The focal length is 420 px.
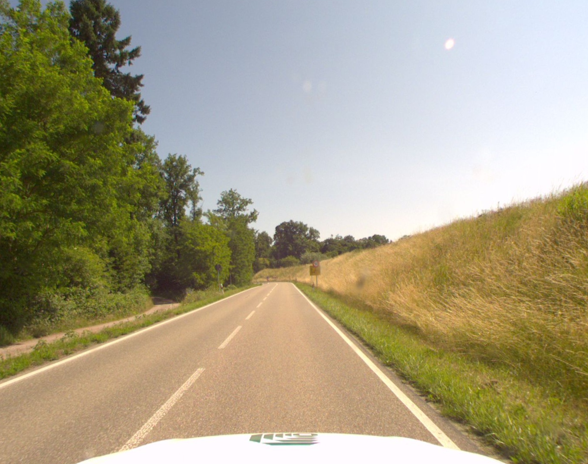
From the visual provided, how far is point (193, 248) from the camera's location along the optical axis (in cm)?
4741

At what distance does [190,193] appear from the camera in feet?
223

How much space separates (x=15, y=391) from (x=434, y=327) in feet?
26.5

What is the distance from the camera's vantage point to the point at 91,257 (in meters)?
25.3

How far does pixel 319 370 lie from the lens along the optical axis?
21.5 ft

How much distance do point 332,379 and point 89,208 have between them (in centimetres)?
1435

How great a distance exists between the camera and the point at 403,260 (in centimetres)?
2340

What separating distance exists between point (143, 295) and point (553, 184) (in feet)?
105

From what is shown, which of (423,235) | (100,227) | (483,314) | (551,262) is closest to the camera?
(483,314)

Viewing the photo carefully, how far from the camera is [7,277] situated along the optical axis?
48.3 feet

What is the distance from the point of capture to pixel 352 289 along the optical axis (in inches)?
936

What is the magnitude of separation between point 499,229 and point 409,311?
6.70m

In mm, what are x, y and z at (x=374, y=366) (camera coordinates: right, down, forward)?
(1332, 2214, 6845)

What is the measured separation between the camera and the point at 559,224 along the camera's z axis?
12.7 metres

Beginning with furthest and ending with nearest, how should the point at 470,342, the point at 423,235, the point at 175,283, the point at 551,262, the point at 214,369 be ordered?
the point at 175,283 > the point at 423,235 > the point at 551,262 > the point at 470,342 > the point at 214,369

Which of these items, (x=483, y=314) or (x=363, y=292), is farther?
(x=363, y=292)

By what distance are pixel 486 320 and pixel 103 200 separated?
563 inches

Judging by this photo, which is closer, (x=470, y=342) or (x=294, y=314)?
(x=470, y=342)

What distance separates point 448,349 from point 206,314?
11139 millimetres

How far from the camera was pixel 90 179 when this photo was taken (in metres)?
14.7

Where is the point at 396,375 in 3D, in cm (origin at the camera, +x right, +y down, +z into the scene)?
(156, 217, 628)

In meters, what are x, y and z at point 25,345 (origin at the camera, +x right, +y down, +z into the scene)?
(-9.68, 4.03, 14.36)

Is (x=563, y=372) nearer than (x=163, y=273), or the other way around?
(x=563, y=372)
